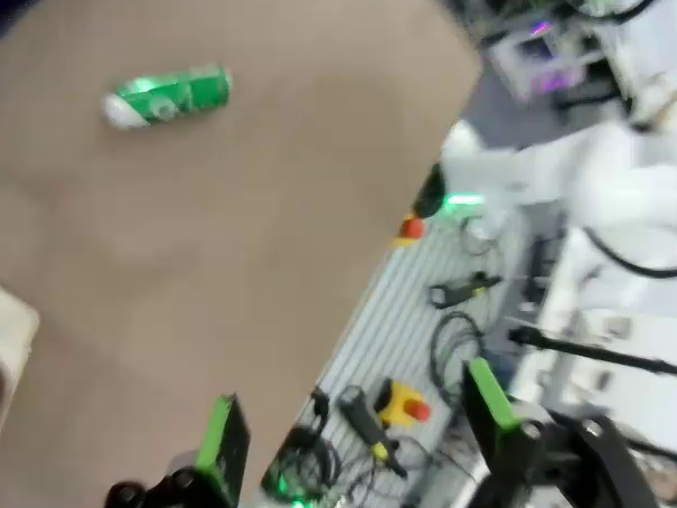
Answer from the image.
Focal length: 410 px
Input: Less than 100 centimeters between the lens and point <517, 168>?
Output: yes
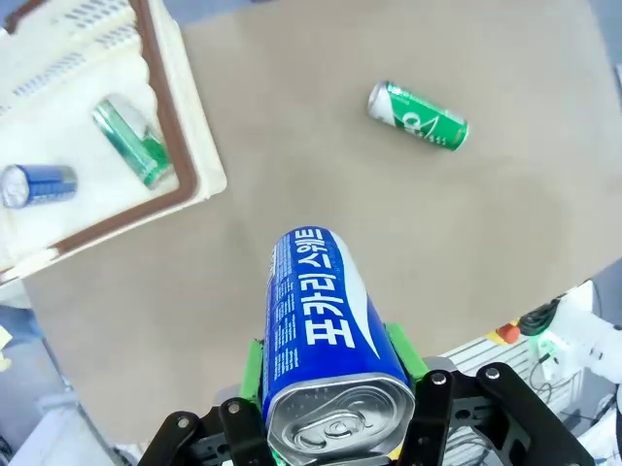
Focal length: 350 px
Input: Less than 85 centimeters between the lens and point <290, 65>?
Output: yes
